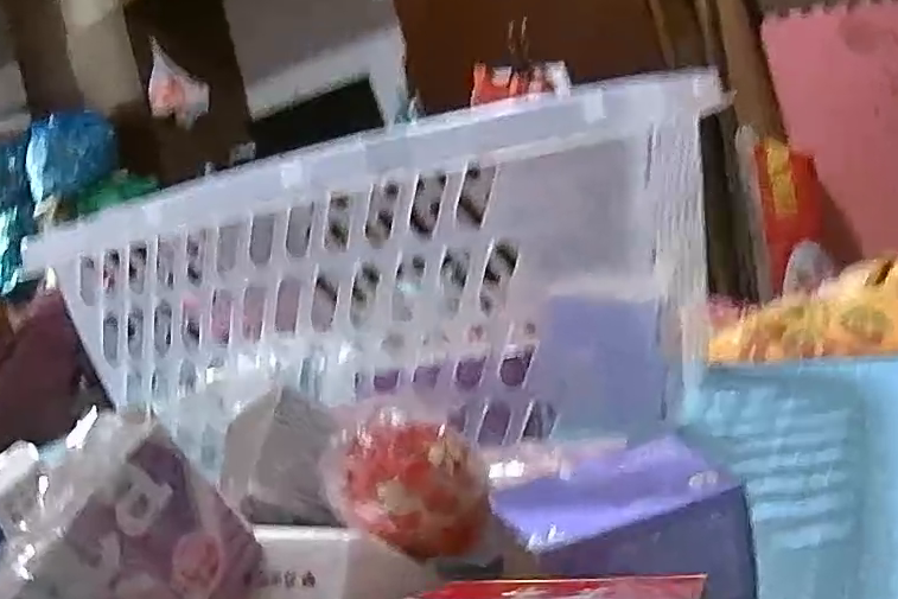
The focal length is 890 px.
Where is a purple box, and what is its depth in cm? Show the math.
Position in the image: (655, 509)
Edge pixels: (519, 484), (751, 537)
Apparent span = sqrt((751 - 519)^2 + (537 - 484)^2) = 238 px
Actual span ≈ 5.7 cm
Depth = focal length * actual span / apparent span = 890 * 5.7 / 238 = 21.3 cm
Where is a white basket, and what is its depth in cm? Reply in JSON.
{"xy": [510, 262], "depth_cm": 26.3}
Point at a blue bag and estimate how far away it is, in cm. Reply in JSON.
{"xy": [68, 150], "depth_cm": 288.4}
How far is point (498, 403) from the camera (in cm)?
28.6
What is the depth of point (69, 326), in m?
1.301
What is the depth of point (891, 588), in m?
0.208
